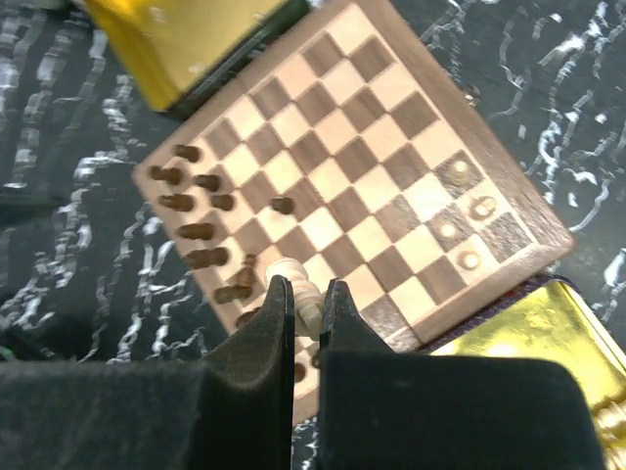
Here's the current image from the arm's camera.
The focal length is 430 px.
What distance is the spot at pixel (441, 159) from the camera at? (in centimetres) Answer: Approx. 33.8 cm
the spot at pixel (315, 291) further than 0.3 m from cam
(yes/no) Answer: No
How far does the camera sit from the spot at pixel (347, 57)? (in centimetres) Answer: Approx. 36.1 cm
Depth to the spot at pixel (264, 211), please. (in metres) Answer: Approx. 0.384 m
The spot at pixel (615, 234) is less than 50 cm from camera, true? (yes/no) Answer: Yes
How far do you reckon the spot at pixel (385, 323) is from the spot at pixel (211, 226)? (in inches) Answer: Approx. 7.1 in
